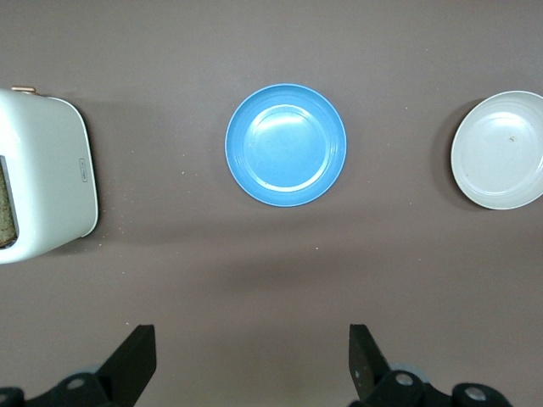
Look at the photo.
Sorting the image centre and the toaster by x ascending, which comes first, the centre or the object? the object
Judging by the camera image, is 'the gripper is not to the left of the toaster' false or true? true
